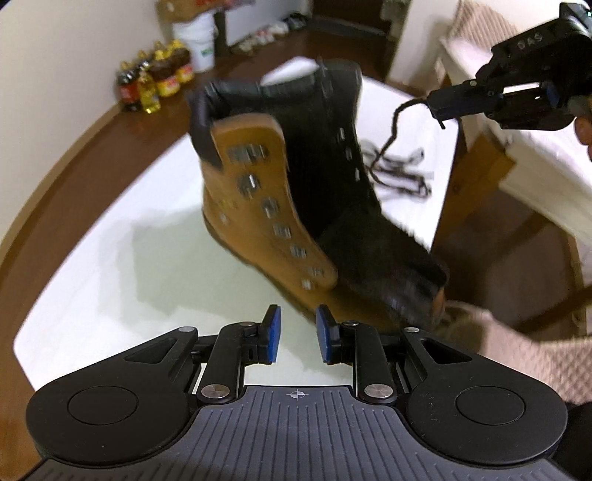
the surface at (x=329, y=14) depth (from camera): 2282 millimeters
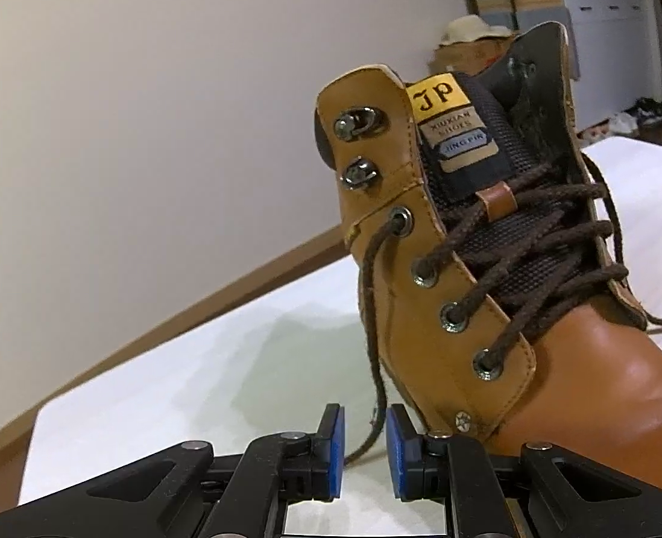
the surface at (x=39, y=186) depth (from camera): 1383 millimeters
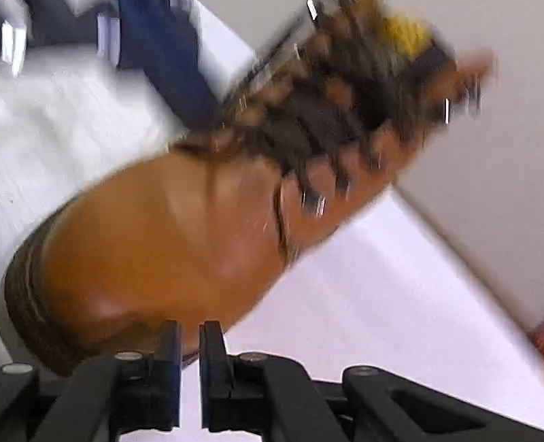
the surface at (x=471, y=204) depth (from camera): 1899 millimeters
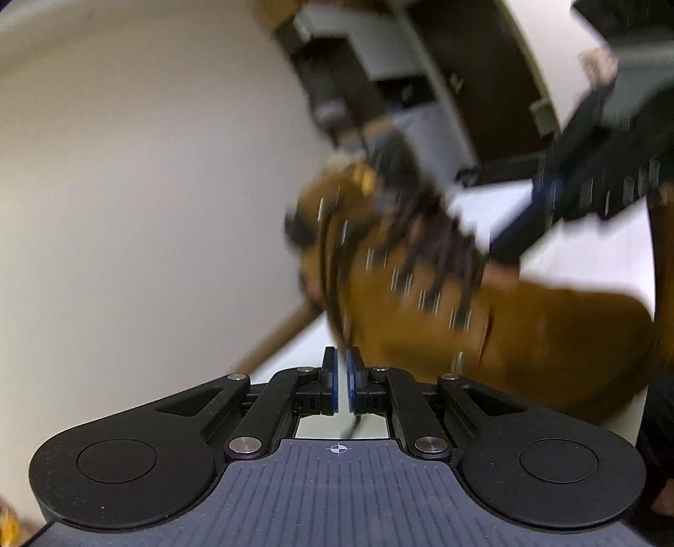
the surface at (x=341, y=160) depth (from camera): 2170 millimeters
